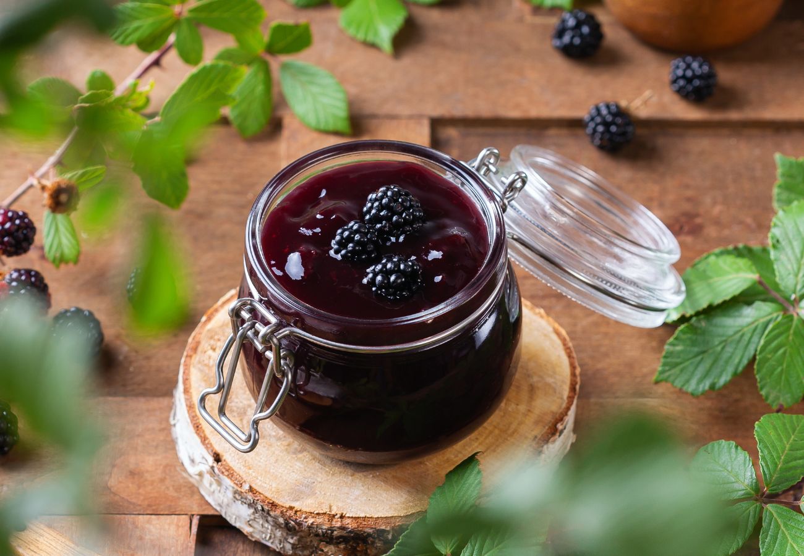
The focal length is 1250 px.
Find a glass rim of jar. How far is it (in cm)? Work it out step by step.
Position in the image: (380, 149)
Edges: (249, 217), (503, 227)
Span in the image = √((503 - 249)² + (227 - 217)²) = 254 px
Physical span ≈ 8.8 cm
Distance = focal length · physical span / span in the image = 1250 · 8.8 / 254 = 43.3 cm
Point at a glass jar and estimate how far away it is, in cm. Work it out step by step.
Position in the image: (448, 337)
Edges: (203, 414), (649, 213)
Span in the image = √((649 - 203)² + (414 - 213)²) = 489 px
Physical span ≈ 16.9 cm
Distance = focal length · physical span / span in the image = 1250 · 16.9 / 489 = 43.2 cm
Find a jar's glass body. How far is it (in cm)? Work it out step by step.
Position in the image: (394, 375)
Edges: (372, 141), (401, 457)
Span in the image = √((401 - 372)² + (457 - 141)²) = 317 px
Physical span ≈ 10.7 cm
Distance = focal length · physical span / span in the image = 1250 · 10.7 / 317 = 42.2 cm
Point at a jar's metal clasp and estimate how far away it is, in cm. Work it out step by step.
Position in the image: (275, 369)
Edges: (235, 448), (262, 304)
Span in the image = √((262 - 235)² + (448 - 304)²) = 147 px
Physical span ≈ 4.8 cm
Distance = focal length · physical span / span in the image = 1250 · 4.8 / 147 = 40.8 cm
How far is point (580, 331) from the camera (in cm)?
54.3
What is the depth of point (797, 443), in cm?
41.3
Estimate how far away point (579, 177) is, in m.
0.532
